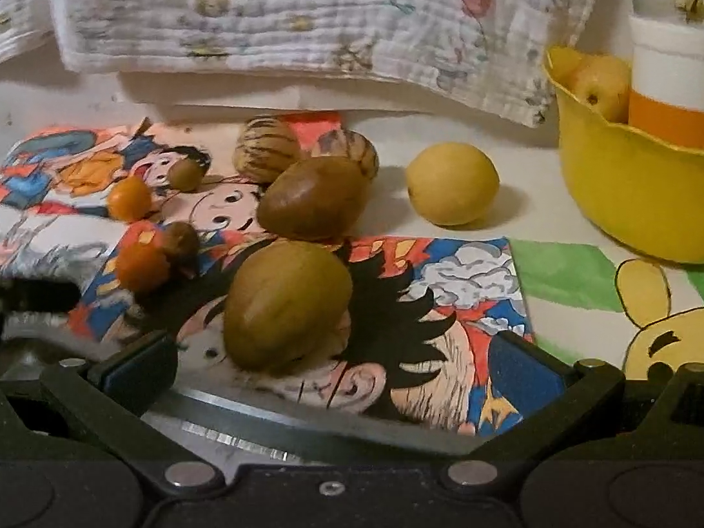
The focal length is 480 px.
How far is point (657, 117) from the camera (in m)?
0.24
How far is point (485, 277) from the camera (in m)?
0.28
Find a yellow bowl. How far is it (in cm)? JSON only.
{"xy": [672, 203], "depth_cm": 22.6}
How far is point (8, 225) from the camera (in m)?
0.34
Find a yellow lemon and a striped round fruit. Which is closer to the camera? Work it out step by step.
Yellow lemon: at (454, 183), depth ≈ 29.7 cm
Striped round fruit: at (267, 148), depth ≈ 35.2 cm
Compare the depths: 29.7 < 35.2
Closer: yellow lemon
